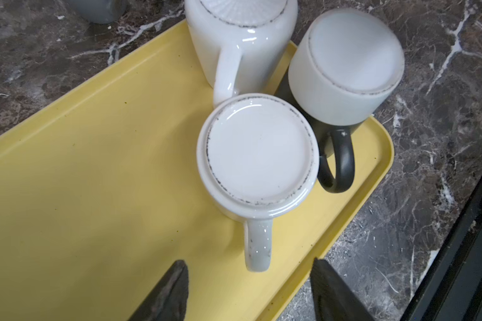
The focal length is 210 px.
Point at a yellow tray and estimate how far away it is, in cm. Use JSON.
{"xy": [80, 204], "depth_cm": 19.1}
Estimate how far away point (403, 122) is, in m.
0.254
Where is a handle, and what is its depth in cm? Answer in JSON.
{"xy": [257, 228], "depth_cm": 13.3}
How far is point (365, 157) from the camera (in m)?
0.231
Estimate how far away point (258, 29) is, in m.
0.157
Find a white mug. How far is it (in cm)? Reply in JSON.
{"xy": [257, 147], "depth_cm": 13.9}
